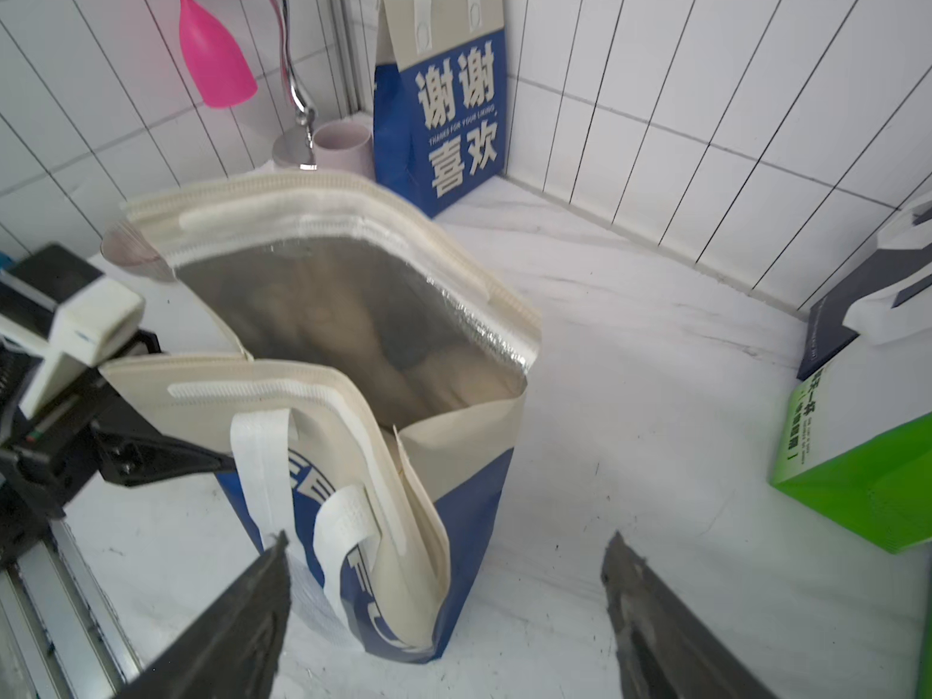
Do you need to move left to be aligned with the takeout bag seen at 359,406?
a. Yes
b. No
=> a
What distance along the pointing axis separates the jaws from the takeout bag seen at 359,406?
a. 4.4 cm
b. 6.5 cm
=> b
